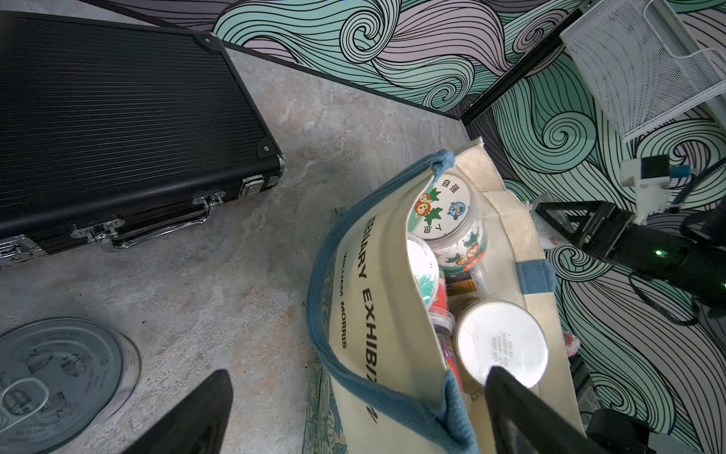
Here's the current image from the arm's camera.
fingertips to the silver-lidded seed jar at (59,381) - 201 millimetres
lateral correction for the silver lid at (500,345) - right
left or right the cartoon-sticker lid at (445,208) - right
the flat black ribbed case at (117,117) horizontal side vs hand - left
